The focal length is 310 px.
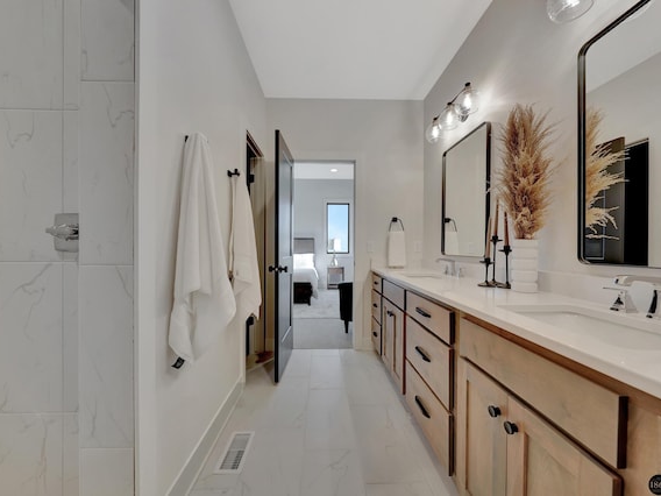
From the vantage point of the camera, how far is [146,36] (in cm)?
100

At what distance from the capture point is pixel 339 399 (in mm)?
2217

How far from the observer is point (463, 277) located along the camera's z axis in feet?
7.71

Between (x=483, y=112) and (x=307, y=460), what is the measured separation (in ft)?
7.91

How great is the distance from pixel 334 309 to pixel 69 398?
4.50 m

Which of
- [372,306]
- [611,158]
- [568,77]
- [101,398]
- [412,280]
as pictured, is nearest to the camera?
[101,398]

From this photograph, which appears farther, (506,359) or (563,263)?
(563,263)

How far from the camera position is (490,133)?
2052 mm

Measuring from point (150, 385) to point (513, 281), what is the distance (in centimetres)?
162

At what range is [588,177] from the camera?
1.28 meters

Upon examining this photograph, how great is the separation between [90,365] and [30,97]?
0.90 metres

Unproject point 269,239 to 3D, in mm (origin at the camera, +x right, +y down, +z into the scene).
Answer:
(-626, -90, 3181)

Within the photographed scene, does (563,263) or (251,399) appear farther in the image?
(251,399)

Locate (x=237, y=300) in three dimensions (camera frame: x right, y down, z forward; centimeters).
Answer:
(-65, 37, 219)

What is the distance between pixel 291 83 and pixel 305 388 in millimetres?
2753

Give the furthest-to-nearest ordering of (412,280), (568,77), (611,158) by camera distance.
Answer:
(412,280) > (568,77) > (611,158)

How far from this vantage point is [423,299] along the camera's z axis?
168 centimetres

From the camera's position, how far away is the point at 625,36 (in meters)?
1.12

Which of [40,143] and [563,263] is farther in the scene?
[563,263]

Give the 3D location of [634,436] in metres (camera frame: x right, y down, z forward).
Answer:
(0.56, 0.35, 0.57)

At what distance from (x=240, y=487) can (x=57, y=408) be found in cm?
83

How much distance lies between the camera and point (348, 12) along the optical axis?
6.83 ft

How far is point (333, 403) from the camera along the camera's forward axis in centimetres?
217
